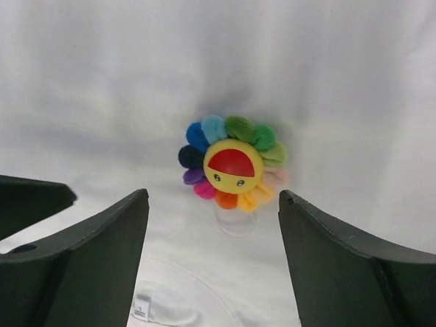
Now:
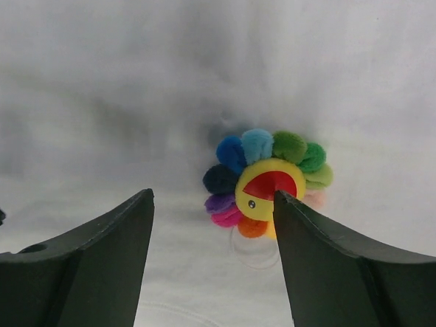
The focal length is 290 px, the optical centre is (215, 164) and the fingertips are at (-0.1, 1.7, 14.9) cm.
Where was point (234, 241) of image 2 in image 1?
[215, 212]
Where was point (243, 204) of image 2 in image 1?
[210, 177]
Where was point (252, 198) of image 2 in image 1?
[216, 172]
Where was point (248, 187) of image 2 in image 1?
[211, 162]
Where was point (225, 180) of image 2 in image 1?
[194, 157]
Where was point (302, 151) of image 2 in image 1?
[251, 132]
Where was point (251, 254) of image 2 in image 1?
[231, 224]
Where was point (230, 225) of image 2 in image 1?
[208, 198]
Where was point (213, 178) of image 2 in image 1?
[185, 156]
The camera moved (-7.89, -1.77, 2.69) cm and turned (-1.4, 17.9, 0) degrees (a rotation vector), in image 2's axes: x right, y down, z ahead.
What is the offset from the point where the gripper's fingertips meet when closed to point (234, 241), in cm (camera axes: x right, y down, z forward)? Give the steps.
Match in image 1: (215, 212)
Lens distortion: small
Without the rotation = (215, 212) rotated by (1.4, -17.9, 0) degrees = (122, 207)
Disparity in x = 122 - 234 = -112 px
Pixels from centre = 122 - 215 = -93 px
Depth = (focal length * move right - pixels from centre * move ahead) / disparity = (290 * (-7.89) - (-93) * 2.69) / (-112) = (-2288.1 - (-250.17)) / (-112) = -2037.93 / (-112) = 18.2 cm
Right of the camera = (x - centre x) * depth / focal length = (234 - 215) * 18.2 / 290 = 1.2 cm
Down from the camera = (y - centre y) * depth / focal length = (241 - 164) * 18.2 / 290 = 4.8 cm
From the fingertips = (right, down, depth) - fingertips = (1.2, 4.8, 18.2) - (-0.1, 1.7, 14.9) = (1.3, 3.1, 3.3) cm
Between the fingers? no
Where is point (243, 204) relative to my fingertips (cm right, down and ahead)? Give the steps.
Match in image 1: (210, 177)
Lens distortion: small
Without the rotation = (210, 177) rotated by (1.4, -17.9, 0) degrees = (116, 170)
Disparity in x = 116 - 243 = -127 px
Pixels from centre = 116 - 215 = -99 px
Depth = (focal length * move right - pixels from centre * move ahead) / disparity = (290 * (-7.89) - (-99) * 2.69) / (-127) = (-2288.1 - (-266.31)) / (-127) = -2021.79 / (-127) = 15.9 cm
Right of the camera = (x - centre x) * depth / focal length = (243 - 215) * 15.9 / 290 = 1.5 cm
Down from the camera = (y - centre y) * depth / focal length = (204 - 164) * 15.9 / 290 = 2.2 cm
From the fingertips = (right, down, depth) - fingertips = (1.5, 2.2, 15.9) - (-0.1, 1.7, 14.9) = (1.6, 0.5, 1.0) cm
Between the fingers? maybe
